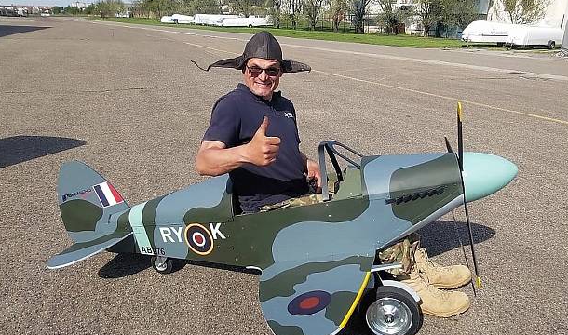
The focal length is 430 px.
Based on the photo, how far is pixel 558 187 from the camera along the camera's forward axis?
6391 mm

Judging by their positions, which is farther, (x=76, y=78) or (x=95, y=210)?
(x=76, y=78)

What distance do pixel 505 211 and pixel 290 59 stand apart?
67.8 feet

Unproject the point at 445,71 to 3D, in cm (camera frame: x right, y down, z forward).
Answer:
(780, -465, 2108)

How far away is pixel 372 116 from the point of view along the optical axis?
1092cm

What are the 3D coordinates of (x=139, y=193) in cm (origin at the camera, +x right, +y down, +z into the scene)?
(-205, 36, 605)

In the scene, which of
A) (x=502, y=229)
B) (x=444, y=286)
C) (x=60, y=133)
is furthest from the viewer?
(x=60, y=133)

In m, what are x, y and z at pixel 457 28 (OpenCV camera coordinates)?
(28.53, -22.86, 71.99)

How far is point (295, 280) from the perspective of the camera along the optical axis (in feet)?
10.5

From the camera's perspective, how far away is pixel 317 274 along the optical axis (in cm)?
321

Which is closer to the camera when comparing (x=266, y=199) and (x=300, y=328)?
(x=300, y=328)

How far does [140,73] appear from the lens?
18557 mm

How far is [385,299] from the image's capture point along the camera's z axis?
3222 millimetres

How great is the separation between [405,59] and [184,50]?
1503 cm

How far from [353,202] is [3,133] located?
859 centimetres

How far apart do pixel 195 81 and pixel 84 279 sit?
13.5m

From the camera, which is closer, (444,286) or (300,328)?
(300,328)

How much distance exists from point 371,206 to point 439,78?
1655 cm

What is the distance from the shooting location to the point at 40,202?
5.72m

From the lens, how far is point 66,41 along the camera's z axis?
1417 inches

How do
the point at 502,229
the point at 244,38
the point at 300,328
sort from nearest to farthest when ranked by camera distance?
the point at 300,328, the point at 502,229, the point at 244,38

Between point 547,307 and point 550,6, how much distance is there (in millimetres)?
84511

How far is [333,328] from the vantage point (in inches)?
103
